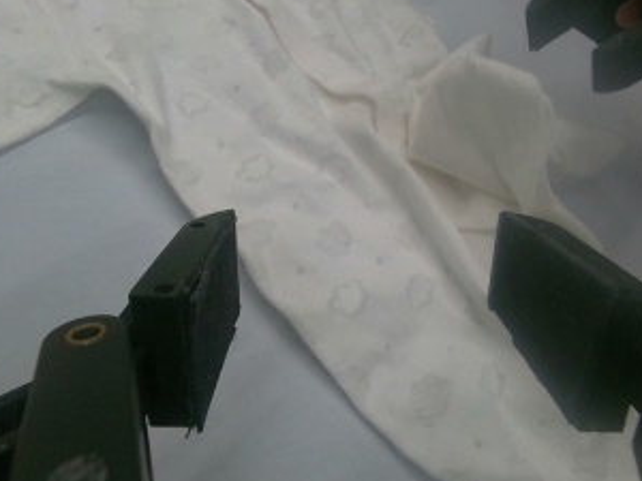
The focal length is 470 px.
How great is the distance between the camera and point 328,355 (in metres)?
0.159

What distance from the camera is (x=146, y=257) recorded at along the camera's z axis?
16.2 centimetres

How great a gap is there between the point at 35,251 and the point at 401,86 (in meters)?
0.205

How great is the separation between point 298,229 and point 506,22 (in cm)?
30.7

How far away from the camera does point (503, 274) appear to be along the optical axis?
3.95 inches

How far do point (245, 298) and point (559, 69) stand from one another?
333mm

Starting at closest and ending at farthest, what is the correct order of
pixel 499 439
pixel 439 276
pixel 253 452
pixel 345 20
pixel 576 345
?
1. pixel 576 345
2. pixel 253 452
3. pixel 499 439
4. pixel 439 276
5. pixel 345 20

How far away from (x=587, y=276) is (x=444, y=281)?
0.122 m

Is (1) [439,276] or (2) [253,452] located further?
(1) [439,276]

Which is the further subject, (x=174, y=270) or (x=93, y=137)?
(x=93, y=137)

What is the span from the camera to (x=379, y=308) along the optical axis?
0.177 m

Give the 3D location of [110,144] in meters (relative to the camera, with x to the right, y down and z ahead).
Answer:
(-0.083, -0.038, 0.182)

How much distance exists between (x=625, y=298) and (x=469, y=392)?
0.113m

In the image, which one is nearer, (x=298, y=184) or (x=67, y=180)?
(x=67, y=180)

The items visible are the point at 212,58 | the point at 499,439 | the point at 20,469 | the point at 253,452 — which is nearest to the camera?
the point at 20,469

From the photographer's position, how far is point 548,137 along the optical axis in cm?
19.4

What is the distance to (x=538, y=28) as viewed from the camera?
0.766ft

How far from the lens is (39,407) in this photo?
56 millimetres

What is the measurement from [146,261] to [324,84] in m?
0.135

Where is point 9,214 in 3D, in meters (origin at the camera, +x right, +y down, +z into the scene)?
(-0.104, -0.009, 0.154)

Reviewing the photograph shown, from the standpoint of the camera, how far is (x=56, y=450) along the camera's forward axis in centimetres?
5.0

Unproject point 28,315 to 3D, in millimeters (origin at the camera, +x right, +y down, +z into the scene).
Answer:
(-88, 23, 139)

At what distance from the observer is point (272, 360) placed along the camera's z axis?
6.16 inches
